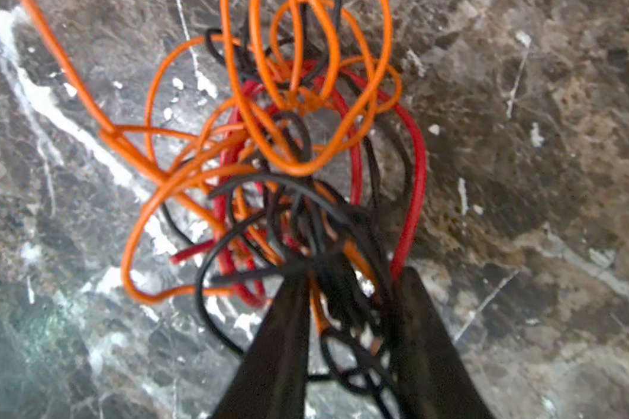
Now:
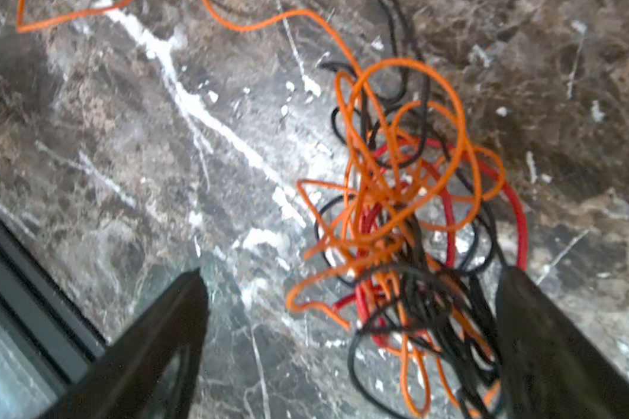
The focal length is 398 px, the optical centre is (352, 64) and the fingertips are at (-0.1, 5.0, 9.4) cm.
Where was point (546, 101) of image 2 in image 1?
[483, 121]
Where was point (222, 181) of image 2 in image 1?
[74, 203]
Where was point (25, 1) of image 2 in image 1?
out of view
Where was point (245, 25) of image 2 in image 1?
[123, 0]
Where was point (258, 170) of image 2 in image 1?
[125, 190]
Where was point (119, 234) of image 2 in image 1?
out of view
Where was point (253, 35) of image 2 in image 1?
[133, 14]
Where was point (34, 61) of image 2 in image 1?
out of view
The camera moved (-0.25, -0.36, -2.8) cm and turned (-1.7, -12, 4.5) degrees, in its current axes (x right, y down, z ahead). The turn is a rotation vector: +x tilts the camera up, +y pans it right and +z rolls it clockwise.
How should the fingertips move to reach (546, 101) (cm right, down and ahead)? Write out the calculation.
In image 1: (483, 121)
Lens distortion: small
Without the rotation = (483, 121) rotated by (1.7, 12, -4.5) degrees = (587, 99)
Shift in x = 587 - 546 = 41 px
Pixels from centre = 587 - 352 = 235 px
Depth = (focal length * move right - pixels from centre * move ahead) / shift = (398 * (-0.25) - 235 * (-2.8)) / 41 = (-99.5 - (-658)) / 41 = 558.5 / 41 = 13.6 cm
Right of the camera = (x - centre x) * depth / focal length = (546 - 352) * 13.6 / 398 = 6.6 cm
Down from the camera = (y - centre y) * depth / focal length = (101 - 64) * 13.6 / 398 = 1.3 cm
Offset = (right, down, depth) - fingertips = (6.6, 1.3, 13.6) - (-0.1, 5.0, 9.4) = (6.7, -3.7, 4.2) cm
Between the fingers? no
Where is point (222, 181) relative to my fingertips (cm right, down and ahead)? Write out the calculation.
In image 1: (74, 203)
Lens distortion: small, but non-square pixels can throw off triangulation
Depth ~ 19.0 cm
Right of the camera ~ -6.2 cm
Down from the camera ~ 5.3 cm
Offset = (right, down, depth) - fingertips = (-6.2, 5.3, 19.0) - (-0.1, 5.0, 9.4) = (-6.1, 0.3, 9.6) cm
Between the fingers? no
